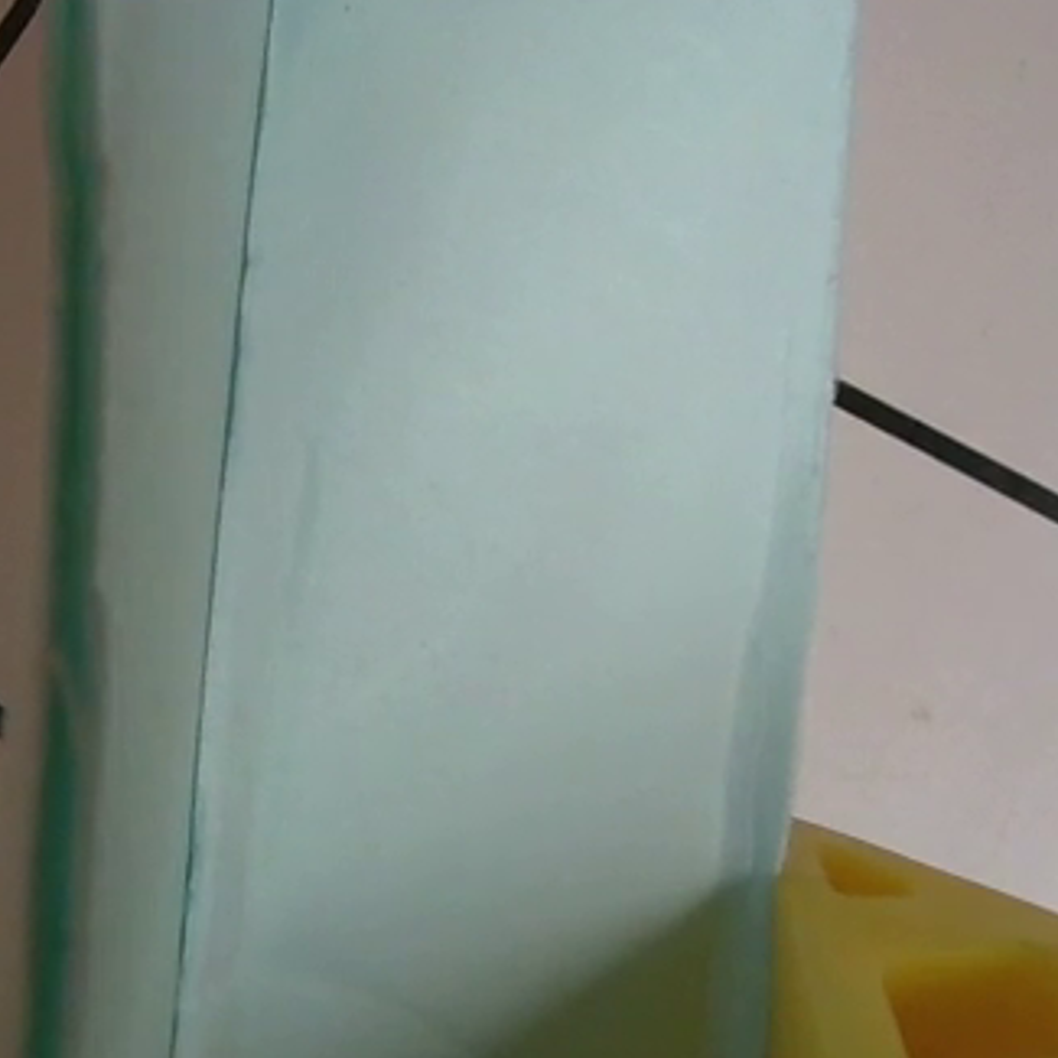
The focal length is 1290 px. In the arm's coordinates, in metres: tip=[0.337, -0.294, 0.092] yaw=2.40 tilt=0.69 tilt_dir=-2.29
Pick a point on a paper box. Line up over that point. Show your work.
Paper box: at (447, 454)
Spot straight below the gripper: (426, 896)
Gap right in the image ~ 0.001 m
Gap up in the image ~ 0.027 m
Image right, in the arm's axes = (cos(yaw), sin(yaw)) = (cos(2.40), sin(2.40)) = (-0.737, 0.675)
Image up, in the arm's axes = (-sin(yaw), cos(yaw)) = (-0.675, -0.737)
Move = gap right * image right + gap up * image up = 0.001 * (-0.737, 0.675) + 0.027 * (-0.675, -0.737) = (-0.019, -0.019) m
Target = tip + move = (0.337, -0.294) + (-0.019, -0.019) = (0.318, -0.313) m
Length of the move = sqrt((-0.019)**2 + (-0.019)**2) = 0.027 m
Lined up before the move (within 0.02 m)? 0.027 >= 0.02, so no
